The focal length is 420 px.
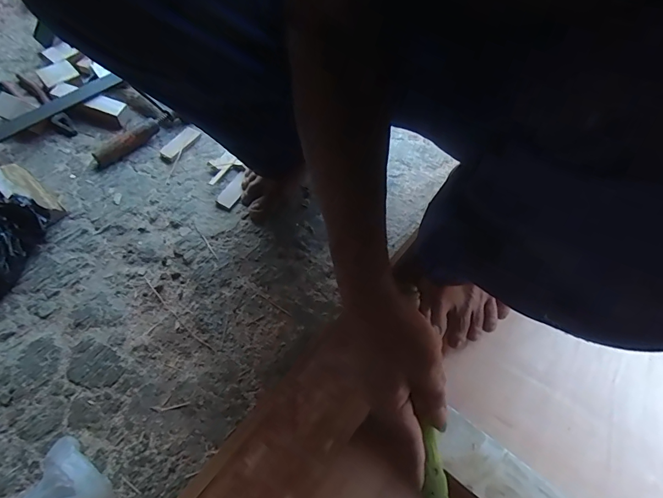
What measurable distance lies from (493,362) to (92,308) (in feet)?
1.64

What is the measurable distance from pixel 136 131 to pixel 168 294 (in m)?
0.30

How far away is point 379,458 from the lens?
1.347ft

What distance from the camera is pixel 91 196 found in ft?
2.11

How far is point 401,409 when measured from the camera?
32.4 centimetres

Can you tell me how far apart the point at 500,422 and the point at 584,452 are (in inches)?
3.20

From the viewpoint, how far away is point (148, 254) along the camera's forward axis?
23.63 inches

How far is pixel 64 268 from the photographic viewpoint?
577mm

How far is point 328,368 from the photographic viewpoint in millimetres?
415

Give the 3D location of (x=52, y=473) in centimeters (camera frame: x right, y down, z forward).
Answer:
(-26.0, 20.9, 38.3)

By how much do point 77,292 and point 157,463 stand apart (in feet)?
0.84

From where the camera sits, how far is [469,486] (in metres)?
0.38

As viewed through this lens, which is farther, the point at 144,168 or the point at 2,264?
the point at 144,168

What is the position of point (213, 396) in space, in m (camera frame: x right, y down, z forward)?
(-0.141, 0.175, 0.494)

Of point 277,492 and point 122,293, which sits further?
point 122,293

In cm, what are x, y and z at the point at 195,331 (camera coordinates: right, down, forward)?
(-17.8, 10.7, 54.3)

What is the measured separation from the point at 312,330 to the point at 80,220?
1.275 feet

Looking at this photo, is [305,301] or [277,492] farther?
[305,301]

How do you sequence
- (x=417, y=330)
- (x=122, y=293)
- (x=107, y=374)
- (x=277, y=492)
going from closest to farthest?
(x=417, y=330) → (x=277, y=492) → (x=107, y=374) → (x=122, y=293)

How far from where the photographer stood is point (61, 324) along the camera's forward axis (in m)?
0.54

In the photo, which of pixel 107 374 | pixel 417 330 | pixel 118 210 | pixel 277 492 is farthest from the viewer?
pixel 118 210

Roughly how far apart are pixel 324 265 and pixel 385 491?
0.29 m

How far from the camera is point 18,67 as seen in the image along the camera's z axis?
78.6 cm
